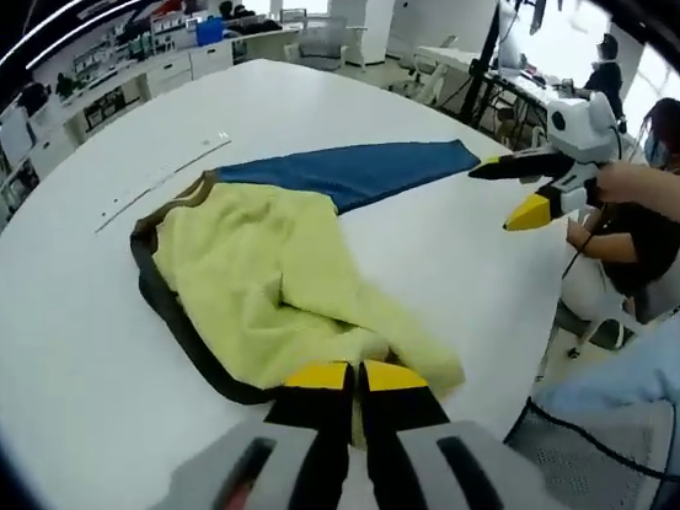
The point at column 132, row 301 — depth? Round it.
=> 9 inches.
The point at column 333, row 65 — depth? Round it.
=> 78 inches.
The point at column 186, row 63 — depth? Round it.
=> 54 inches.
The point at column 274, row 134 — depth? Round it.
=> 16 inches.
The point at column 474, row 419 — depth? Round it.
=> 7 inches.
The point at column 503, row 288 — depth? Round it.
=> 10 inches.
